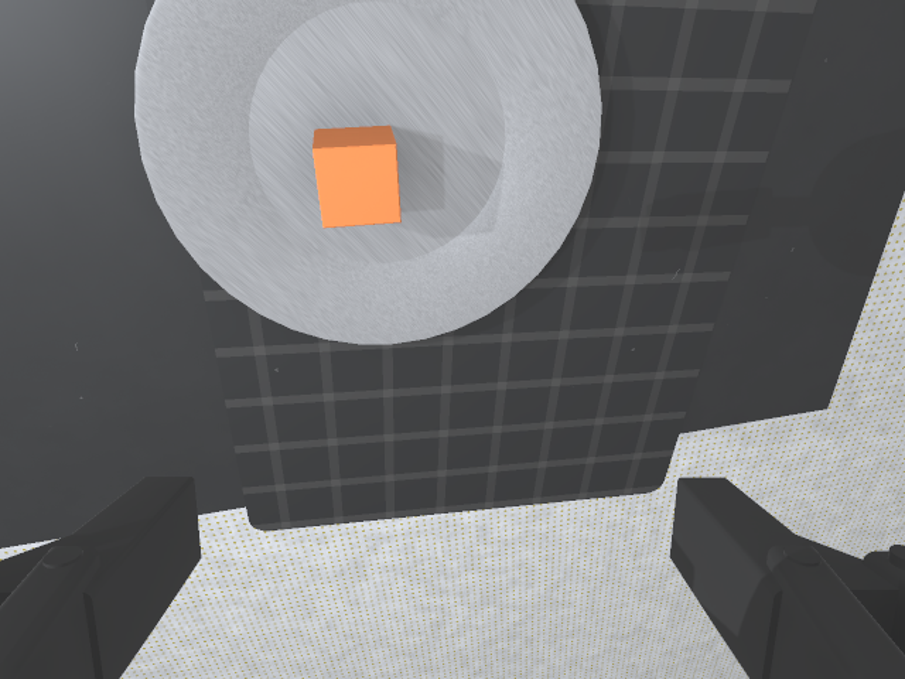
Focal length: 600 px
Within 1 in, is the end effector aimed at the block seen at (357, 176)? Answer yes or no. no
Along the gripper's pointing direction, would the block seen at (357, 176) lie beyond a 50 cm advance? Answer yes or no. no
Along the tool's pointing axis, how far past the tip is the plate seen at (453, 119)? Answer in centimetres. about 25.0 cm
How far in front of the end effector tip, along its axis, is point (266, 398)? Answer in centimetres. about 29.7 cm
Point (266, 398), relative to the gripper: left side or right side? left
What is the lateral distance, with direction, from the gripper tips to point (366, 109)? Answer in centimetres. left: 3.9 cm
